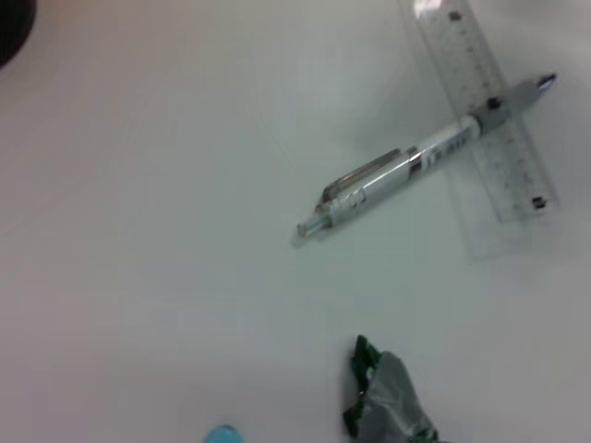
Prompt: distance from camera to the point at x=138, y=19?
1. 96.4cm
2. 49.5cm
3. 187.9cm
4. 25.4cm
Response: 4

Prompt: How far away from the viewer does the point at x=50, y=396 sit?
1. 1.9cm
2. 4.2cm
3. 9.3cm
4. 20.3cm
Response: 4

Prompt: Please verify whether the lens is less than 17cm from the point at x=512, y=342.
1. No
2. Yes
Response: 1

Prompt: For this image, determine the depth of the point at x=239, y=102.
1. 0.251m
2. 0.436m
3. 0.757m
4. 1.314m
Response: 1

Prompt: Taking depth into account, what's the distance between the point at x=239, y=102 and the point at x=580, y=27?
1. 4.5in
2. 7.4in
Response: 2

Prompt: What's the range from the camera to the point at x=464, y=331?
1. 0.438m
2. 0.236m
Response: 2

